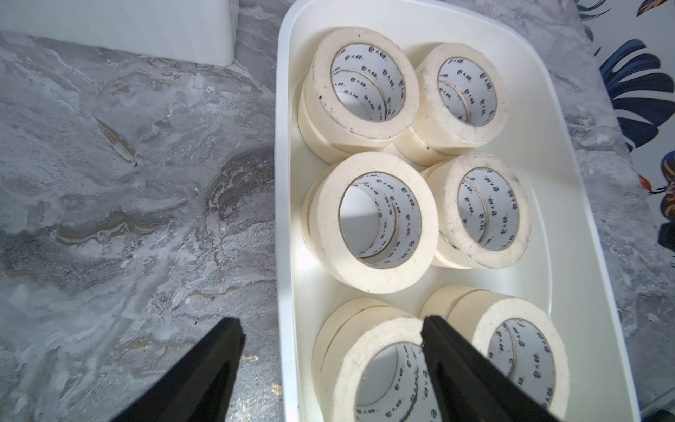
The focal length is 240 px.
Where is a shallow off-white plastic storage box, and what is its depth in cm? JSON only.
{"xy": [559, 277], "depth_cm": 27.9}
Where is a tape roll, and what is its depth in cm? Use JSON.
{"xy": [362, 90], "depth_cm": 28.3}
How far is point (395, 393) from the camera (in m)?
0.24
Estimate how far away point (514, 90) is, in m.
0.31
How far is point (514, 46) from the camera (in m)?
0.29
